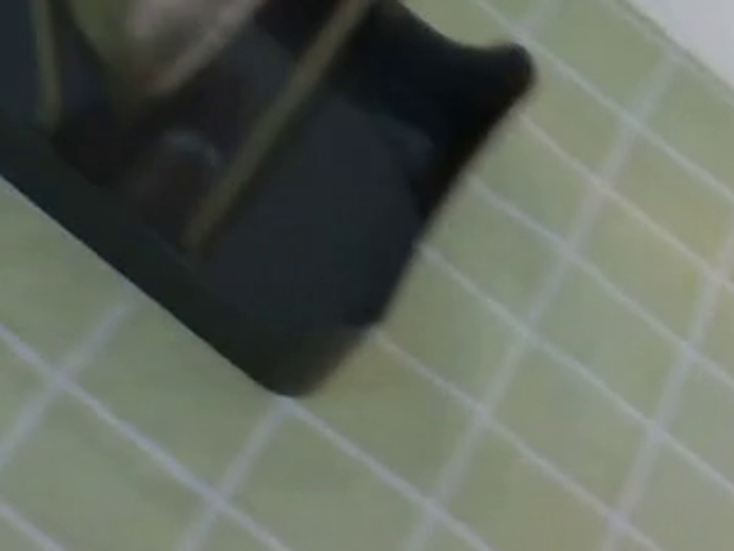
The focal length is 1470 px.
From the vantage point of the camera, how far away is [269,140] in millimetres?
448

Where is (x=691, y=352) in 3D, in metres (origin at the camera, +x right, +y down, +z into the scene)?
(0.104, 0.025, 0.487)

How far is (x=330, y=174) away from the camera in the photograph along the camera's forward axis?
0.453 meters

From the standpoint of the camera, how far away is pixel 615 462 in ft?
1.463

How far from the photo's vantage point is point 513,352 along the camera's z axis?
0.450 metres

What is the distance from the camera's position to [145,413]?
375 mm

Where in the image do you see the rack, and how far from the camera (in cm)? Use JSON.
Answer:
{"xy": [306, 240], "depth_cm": 43.5}

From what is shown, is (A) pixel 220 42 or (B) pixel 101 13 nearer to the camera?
(B) pixel 101 13

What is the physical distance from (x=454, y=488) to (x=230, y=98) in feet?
0.446

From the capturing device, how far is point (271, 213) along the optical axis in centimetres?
43.4

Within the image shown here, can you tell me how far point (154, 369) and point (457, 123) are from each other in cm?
14.6

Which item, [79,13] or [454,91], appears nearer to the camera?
[79,13]

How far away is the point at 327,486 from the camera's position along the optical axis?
15.39 inches

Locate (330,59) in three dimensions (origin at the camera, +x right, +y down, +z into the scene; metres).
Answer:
(-0.012, -0.069, 0.475)

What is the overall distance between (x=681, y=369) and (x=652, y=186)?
0.240 ft

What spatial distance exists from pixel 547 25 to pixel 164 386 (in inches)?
9.02

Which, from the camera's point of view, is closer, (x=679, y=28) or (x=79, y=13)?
(x=79, y=13)

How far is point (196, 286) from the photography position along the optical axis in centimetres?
38.4
